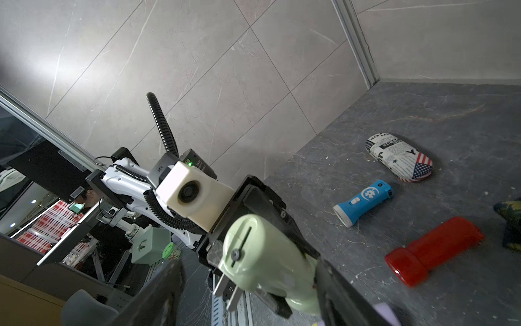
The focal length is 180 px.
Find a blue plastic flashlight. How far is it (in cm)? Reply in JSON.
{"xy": [350, 209], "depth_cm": 37.7}
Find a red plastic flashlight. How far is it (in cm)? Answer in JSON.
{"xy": [411, 262], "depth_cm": 26.5}
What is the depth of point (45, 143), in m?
0.657
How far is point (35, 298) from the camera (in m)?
1.622
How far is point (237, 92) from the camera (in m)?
0.679
